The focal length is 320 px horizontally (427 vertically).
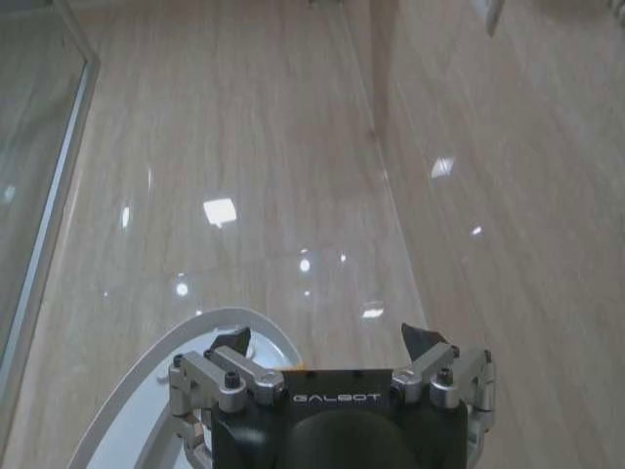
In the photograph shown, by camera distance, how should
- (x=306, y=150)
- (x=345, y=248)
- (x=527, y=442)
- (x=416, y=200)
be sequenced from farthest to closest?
(x=306, y=150), (x=345, y=248), (x=416, y=200), (x=527, y=442)

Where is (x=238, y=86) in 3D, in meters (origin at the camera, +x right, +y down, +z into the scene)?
(-0.288, -0.440, 1.206)

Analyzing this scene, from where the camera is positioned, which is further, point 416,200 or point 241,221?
point 241,221

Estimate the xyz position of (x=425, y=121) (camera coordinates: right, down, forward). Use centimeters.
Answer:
(24.2, -19.2, 68.3)

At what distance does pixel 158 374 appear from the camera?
0.532 m

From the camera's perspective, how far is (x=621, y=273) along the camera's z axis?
0.969 feet

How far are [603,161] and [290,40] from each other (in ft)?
3.959

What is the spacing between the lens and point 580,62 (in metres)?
0.310

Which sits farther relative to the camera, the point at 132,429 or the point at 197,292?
the point at 197,292

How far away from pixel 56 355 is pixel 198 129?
2.181ft

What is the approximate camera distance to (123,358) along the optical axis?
2.710ft

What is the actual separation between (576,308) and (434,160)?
364 millimetres

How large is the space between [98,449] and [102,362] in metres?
0.431

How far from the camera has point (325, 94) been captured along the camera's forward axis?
46.14 inches

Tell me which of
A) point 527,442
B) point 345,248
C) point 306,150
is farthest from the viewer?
point 306,150

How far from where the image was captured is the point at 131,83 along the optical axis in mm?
1243

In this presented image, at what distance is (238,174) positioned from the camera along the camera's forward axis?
3.429 feet

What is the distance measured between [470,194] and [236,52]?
3.537ft

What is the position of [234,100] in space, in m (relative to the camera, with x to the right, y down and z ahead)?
(-0.296, -0.391, 1.179)

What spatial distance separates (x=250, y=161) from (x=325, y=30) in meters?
0.586

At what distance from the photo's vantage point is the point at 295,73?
1.219 m

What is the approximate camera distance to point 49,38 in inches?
46.44

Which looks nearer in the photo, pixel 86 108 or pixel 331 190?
pixel 331 190
